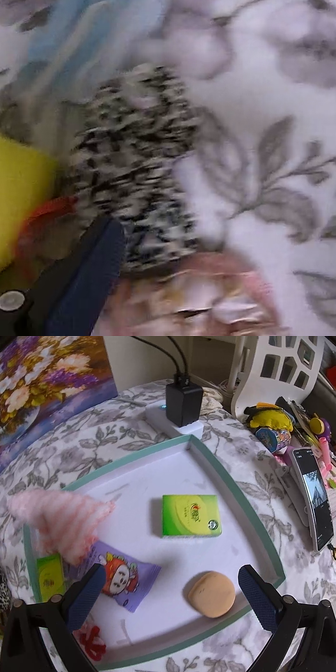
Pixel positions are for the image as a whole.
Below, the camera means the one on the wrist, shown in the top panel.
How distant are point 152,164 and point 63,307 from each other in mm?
111

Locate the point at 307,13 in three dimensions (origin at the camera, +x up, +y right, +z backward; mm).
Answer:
(91, 80, -207)

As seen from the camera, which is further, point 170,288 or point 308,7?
point 308,7

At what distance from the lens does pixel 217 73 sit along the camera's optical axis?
212 millimetres

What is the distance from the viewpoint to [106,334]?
0.646 feet

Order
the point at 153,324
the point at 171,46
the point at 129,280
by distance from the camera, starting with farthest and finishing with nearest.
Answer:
the point at 171,46 → the point at 129,280 → the point at 153,324

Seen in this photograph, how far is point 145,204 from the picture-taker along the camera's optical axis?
0.17m

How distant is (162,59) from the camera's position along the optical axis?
0.22m

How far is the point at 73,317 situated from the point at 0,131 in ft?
0.59

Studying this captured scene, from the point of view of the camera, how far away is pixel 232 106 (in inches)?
8.13

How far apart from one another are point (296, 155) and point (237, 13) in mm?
92

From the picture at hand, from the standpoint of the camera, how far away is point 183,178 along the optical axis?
0.20 meters

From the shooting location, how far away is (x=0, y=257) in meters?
0.18

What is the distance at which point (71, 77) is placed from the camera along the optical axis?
0.18 m

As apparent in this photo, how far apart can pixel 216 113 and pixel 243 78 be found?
25 millimetres

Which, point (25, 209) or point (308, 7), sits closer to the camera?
point (25, 209)

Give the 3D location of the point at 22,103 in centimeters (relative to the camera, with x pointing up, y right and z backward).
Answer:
(3.8, -9.4, -23.7)
